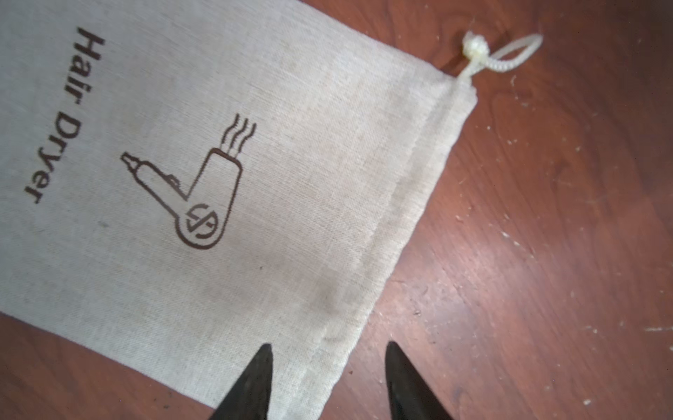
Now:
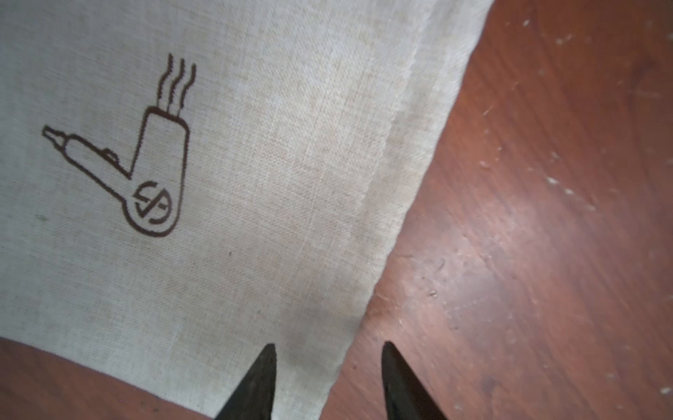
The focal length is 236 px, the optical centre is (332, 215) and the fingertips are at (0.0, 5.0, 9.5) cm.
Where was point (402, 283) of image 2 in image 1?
[394, 302]
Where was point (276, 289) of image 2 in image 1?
[297, 300]
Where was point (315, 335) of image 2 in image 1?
[325, 339]
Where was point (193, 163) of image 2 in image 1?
[241, 194]
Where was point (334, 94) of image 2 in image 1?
[356, 157]
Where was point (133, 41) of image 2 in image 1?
[210, 100]
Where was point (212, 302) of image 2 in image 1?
[241, 307]
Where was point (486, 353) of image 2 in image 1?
[456, 365]
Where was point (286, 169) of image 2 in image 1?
[314, 206]
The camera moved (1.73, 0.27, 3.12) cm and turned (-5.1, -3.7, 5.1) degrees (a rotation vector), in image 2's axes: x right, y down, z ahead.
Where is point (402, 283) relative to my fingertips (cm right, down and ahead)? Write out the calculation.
Match in image 1: (394, 302)
Lens distortion: small
With the camera's turn undone = (394, 302) rotated by (5.1, 3.7, -5.1) degrees = (415, 274)
Disparity in x = 415 - 402 = 13 px
Pixels from centre = 415 - 332 = 83 px
Depth = (focal length * move right - pixels from centre * move ahead) / disparity = (236 * 1.73 - 83 * 3.12) / 13 = (408.28 - 258.96) / 13 = 149.32 / 13 = 11.5 cm
Right of the camera ~ 3.4 cm
Down from the camera ~ 3.1 cm
From the fingertips = (right, down, depth) - fingertips = (3.4, 3.1, 11.5) - (0.0, 5.0, 9.5) = (3.4, -1.9, 2.0) cm
Between the fingers? no
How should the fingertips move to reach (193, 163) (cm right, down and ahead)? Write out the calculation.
Match in image 1: (241, 194)
Lens distortion: small
With the camera's turn undone = (241, 194) rotated by (5.1, 3.7, -5.1) degrees = (255, 181)
Disparity in x = 255 - 193 = 62 px
Pixels from centre = 255 - 332 = -77 px
Depth = (focal length * move right - pixels from centre * move ahead) / disparity = (236 * 1.73 - (-77) * 3.12) / 62 = (408.28 - (-240.24)) / 62 = 648.52 / 62 = 10.5 cm
Right of the camera = (x - centre x) * depth / focal length = (193 - 332) * 10.5 / 236 = -6.2 cm
Down from the camera = (y - centre y) * depth / focal length = (163 - 215) * 10.5 / 236 = -2.3 cm
From the fingertips = (right, down, depth) - fingertips = (-6.2, -2.3, 10.5) - (0.0, 5.0, 9.5) = (-6.2, -7.3, 1.0) cm
Between the fingers? no
